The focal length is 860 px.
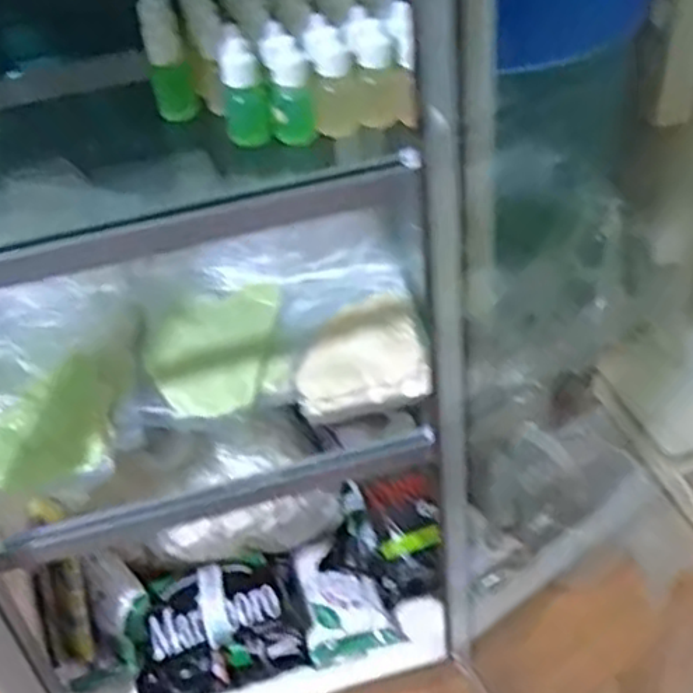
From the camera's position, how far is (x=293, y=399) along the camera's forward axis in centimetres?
61.5

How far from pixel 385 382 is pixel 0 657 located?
4.322ft

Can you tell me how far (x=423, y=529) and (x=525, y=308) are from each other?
26.3 centimetres

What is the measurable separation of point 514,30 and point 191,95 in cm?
28.0

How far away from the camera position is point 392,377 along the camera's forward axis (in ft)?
1.998

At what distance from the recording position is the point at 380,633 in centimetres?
70.0

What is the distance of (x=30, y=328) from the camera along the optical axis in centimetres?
63.4

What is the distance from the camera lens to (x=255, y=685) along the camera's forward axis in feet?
2.254

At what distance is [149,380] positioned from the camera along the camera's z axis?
0.620 m

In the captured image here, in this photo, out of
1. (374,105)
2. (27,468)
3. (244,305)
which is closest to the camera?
(374,105)

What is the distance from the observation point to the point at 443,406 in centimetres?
50.9

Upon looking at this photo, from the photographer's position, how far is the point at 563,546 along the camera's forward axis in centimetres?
75.9

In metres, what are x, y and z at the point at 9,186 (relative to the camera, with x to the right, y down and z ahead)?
(-0.250, -0.118, 0.628)

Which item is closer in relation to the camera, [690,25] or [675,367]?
[690,25]

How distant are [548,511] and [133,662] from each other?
1.207ft

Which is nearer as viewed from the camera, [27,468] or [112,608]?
[27,468]

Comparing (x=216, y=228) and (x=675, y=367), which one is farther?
(x=675, y=367)

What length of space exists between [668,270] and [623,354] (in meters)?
0.097

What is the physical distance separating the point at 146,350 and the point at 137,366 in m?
0.015

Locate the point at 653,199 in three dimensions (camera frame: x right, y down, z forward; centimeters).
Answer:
(31.3, -15.1, 88.1)

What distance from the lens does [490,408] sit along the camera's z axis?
78.7cm

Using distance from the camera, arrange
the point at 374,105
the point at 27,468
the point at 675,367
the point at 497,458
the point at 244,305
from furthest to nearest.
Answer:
the point at 675,367 > the point at 497,458 > the point at 244,305 > the point at 27,468 > the point at 374,105

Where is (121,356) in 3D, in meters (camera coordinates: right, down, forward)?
(-0.165, 0.007, 0.630)
